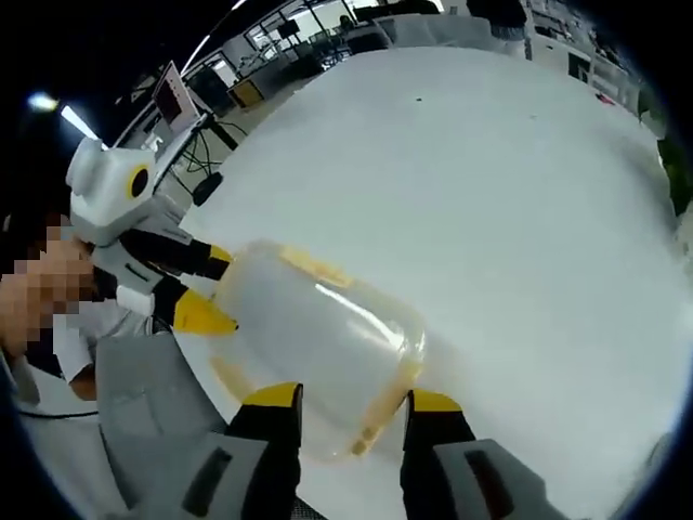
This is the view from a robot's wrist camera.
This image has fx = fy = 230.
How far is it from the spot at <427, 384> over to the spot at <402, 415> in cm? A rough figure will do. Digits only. 3
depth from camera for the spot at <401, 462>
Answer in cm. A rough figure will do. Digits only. 14
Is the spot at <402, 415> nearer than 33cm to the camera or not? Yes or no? Yes.
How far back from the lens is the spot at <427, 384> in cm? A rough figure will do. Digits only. 16
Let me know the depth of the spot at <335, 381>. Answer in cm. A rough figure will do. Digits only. 17
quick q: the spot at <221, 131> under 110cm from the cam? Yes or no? Yes.
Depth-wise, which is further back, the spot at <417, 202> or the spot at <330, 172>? spot at <330, 172>
